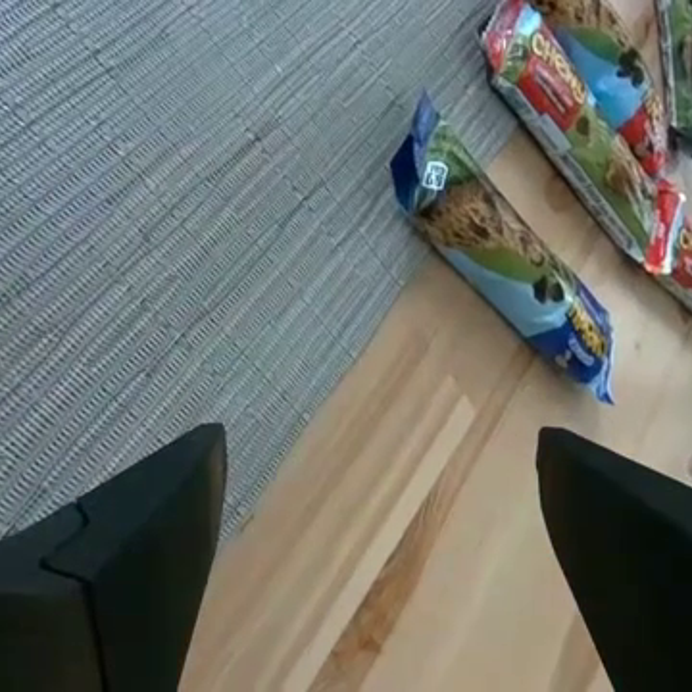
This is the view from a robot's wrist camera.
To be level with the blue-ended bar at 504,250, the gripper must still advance 103 mm.
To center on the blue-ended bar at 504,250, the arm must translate right.
